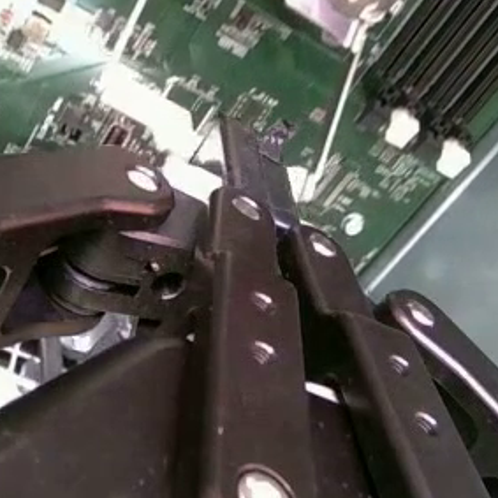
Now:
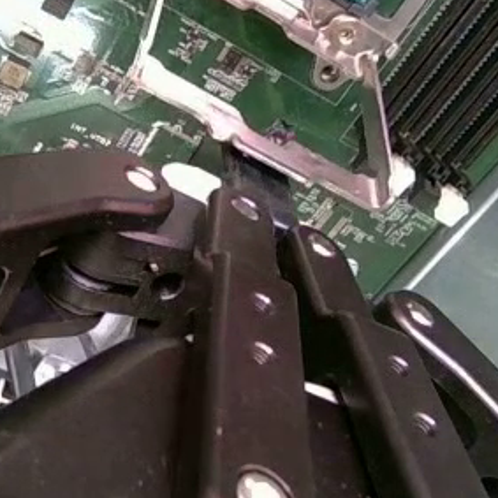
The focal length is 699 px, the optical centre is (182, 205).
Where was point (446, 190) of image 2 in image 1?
[448, 143]
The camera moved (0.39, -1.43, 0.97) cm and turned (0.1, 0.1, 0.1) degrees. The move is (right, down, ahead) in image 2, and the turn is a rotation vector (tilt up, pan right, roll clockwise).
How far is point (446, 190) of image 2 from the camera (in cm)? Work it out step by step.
In image 1: (448, 143)
Lens distortion: small
Without the rotation = (448, 143) rotated by (-0.1, -0.1, -0.1) degrees = (446, 144)
Parallax in y = 144 - 190 = -46 px
Pixels from centre = 144 - 205 = -61 px
Depth = (focal length * move down - pixels from centre * move ahead) / parallax = (699 * (-1.43) - (-61) * 0.97) / (-46) = (-999.57 - (-59.17)) / (-46) = -940.4 / (-46) = 20.4 cm
